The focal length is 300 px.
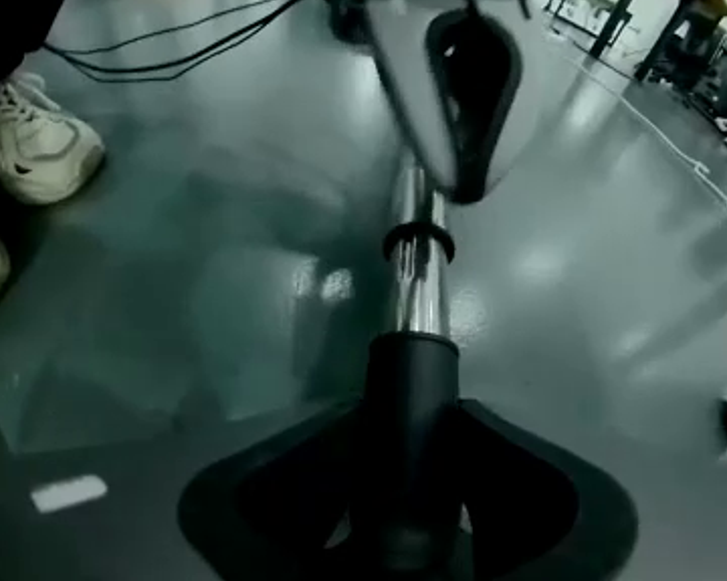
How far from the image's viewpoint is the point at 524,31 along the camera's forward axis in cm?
11.8

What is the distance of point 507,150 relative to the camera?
13.5 cm

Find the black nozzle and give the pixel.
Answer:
(414,398)

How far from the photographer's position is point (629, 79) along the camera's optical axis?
42.93 inches

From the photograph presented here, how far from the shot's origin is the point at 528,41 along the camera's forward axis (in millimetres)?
119

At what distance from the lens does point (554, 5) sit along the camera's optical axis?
2493mm

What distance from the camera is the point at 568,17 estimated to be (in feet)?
8.06

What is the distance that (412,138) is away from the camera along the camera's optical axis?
142 mm

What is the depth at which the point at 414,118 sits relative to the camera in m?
0.14

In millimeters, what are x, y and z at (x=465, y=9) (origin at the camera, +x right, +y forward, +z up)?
(50, 119, 152)
